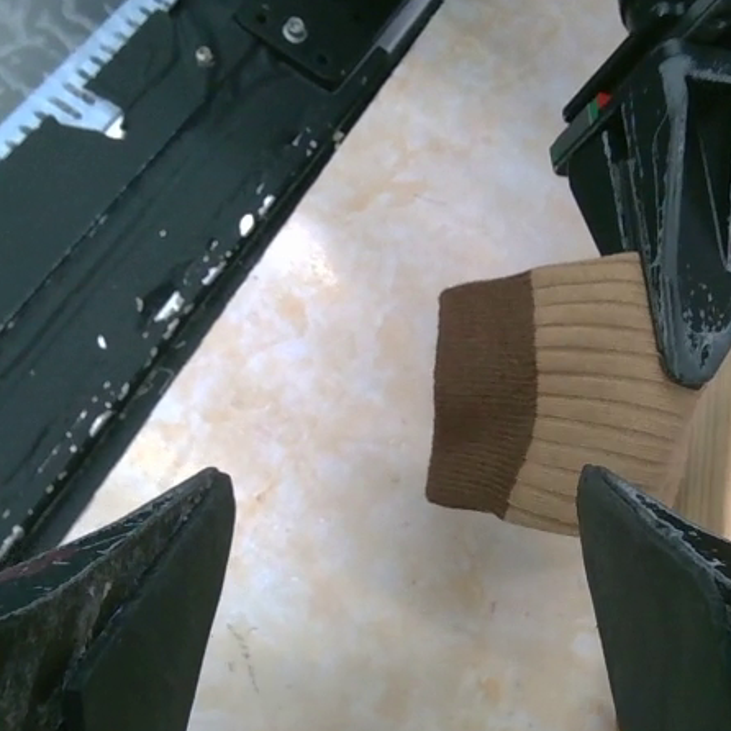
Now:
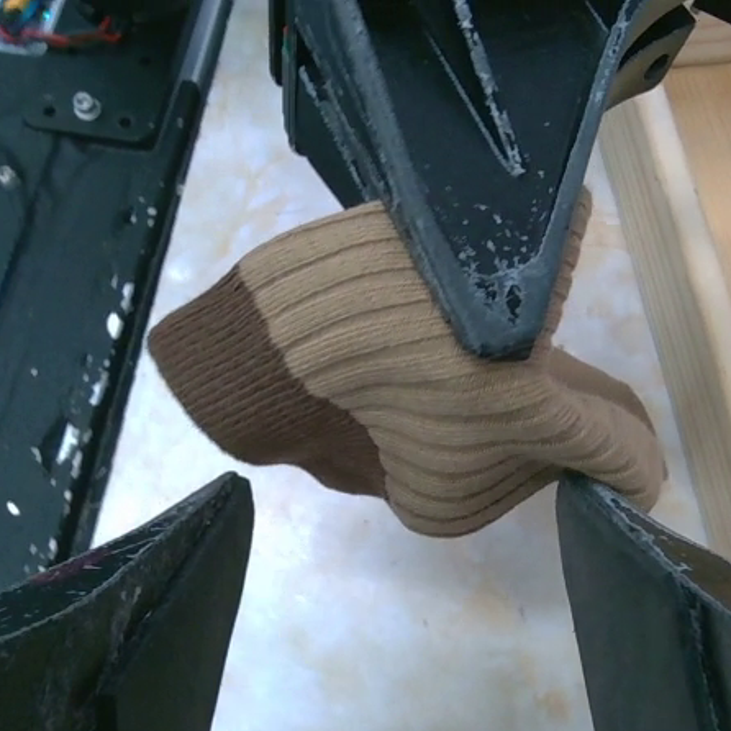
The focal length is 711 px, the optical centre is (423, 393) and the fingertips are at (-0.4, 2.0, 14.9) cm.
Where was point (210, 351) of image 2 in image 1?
[485, 309]
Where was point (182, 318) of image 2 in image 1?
[480, 285]
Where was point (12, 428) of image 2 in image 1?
[125, 272]
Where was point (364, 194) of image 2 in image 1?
[623, 242]
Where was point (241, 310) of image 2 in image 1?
[521, 295]
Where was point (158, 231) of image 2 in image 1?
[309, 163]
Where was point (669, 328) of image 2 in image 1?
[695, 429]
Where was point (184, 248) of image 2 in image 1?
[328, 187]
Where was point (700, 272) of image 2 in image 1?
out of view
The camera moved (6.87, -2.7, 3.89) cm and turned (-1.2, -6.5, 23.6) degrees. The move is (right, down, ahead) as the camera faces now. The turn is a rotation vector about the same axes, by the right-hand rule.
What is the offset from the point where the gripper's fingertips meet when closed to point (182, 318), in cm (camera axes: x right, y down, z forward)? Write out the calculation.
In image 1: (480, 285)
Lens distortion: small
With the camera's turn undone = (480, 285) rotated by (1.2, 6.5, -23.6) degrees = (508, 238)
Disparity in x = 508 - 182 = 326 px
Pixels from centre = 508 - 423 = 85 px
Depth = (focal length * move right - pixels from centre * move ahead) / disparity = (711 * 6.87 - 85 * 3.89) / 326 = (4884.57 - 330.65) / 326 = 4553.92 / 326 = 14.0 cm
Right of the camera = (x - centre x) * depth / focal length = (182 - 423) * 14.0 / 711 = -4.7 cm
Down from the camera = (y - centre y) * depth / focal length = (318 - 393) * 14.0 / 711 = -1.5 cm
Offset = (right, down, depth) - fingertips = (-4.7, -1.5, 14.0) - (-0.4, 2.0, 14.9) = (-4.3, -3.5, -0.9) cm
Between the fingers? no
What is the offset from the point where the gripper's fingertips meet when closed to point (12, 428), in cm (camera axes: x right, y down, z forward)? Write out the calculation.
In image 1: (125, 272)
Lens distortion: small
With the camera's turn undone = (125, 272) rotated by (1.2, 6.5, -23.6) degrees = (188, 371)
Disparity in x = 188 - 12 = 176 px
Pixels from centre = 188 - 423 = -235 px
Depth = (focal length * move right - pixels from centre * move ahead) / disparity = (711 * 6.87 - (-235) * 3.89) / 176 = (4884.57 - (-914.15)) / 176 = 5798.72 / 176 = 32.9 cm
Right of the camera ~ -19.2 cm
Down from the camera ~ 1.6 cm
Offset = (right, down, depth) - fingertips = (-19.2, 1.6, 32.9) - (-0.4, 2.0, 14.9) = (-18.8, -0.4, 18.0) cm
Between the fingers? no
